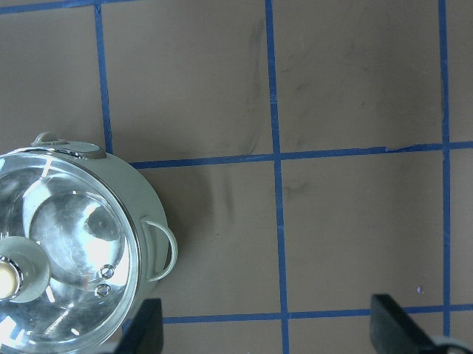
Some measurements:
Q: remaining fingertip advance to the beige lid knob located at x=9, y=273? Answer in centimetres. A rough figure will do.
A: around 15 cm
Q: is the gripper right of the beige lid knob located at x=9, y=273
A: yep
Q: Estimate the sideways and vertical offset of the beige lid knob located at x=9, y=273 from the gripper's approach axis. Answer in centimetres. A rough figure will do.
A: left 22 cm / down 4 cm
